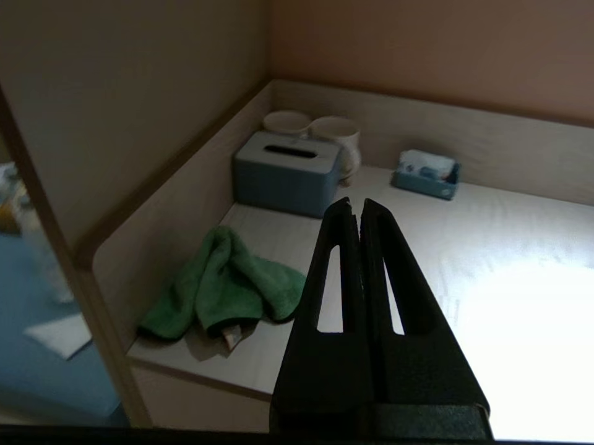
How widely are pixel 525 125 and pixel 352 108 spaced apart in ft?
1.014

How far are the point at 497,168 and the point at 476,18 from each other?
0.894 feet

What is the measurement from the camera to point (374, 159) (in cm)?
81.1

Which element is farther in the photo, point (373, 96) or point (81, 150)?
point (373, 96)

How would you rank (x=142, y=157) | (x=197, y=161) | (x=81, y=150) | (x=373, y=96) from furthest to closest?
(x=373, y=96), (x=197, y=161), (x=142, y=157), (x=81, y=150)

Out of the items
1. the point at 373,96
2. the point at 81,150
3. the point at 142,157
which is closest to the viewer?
the point at 81,150

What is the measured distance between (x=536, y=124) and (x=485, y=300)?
35.6cm

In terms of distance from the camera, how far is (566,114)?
0.679 metres

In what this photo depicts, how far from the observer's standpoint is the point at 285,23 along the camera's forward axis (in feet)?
2.351

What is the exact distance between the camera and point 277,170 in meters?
0.629

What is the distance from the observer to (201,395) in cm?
46.1

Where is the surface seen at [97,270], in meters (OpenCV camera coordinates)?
(-0.185, 0.045, 0.384)

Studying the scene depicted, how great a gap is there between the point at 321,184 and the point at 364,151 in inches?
8.84

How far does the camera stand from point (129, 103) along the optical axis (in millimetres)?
404

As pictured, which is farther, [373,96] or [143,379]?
[373,96]

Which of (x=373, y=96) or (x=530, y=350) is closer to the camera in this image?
(x=530, y=350)

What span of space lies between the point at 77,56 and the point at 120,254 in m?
0.186

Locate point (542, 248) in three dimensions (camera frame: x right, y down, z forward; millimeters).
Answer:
(403, 43, 632)

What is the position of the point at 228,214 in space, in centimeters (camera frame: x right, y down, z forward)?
(-11.1, -1.3, 66.9)

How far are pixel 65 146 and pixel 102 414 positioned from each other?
1.588 ft

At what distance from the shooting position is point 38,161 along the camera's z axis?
314 millimetres

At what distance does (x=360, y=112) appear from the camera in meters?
0.759

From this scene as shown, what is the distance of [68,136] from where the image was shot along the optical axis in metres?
0.337
